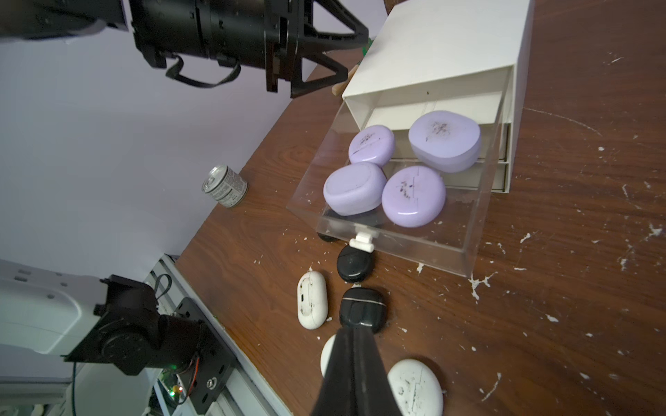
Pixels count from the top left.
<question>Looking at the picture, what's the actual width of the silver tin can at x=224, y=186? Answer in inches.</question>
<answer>4.0 in</answer>
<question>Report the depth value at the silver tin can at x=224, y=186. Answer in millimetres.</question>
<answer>528 mm</answer>
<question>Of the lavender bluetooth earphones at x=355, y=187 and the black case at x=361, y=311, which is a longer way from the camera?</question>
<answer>the black case</answer>
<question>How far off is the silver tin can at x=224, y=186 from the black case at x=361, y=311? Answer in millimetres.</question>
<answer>426 mm</answer>
